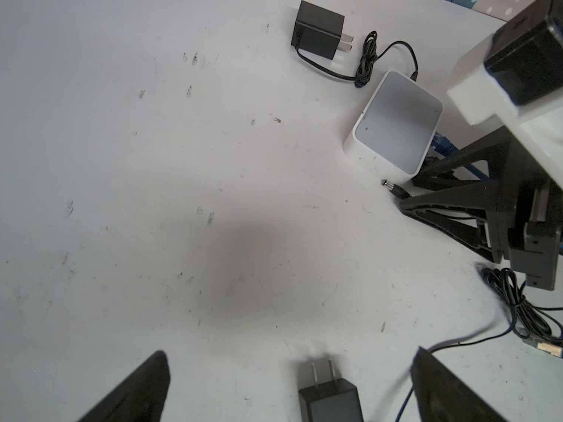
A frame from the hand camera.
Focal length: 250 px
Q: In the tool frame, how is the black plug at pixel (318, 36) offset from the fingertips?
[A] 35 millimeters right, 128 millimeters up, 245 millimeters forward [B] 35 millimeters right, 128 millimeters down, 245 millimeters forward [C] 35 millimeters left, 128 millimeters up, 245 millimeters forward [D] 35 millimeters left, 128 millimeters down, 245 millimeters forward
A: [A]
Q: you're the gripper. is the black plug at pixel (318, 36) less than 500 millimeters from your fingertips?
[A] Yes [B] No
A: [A]
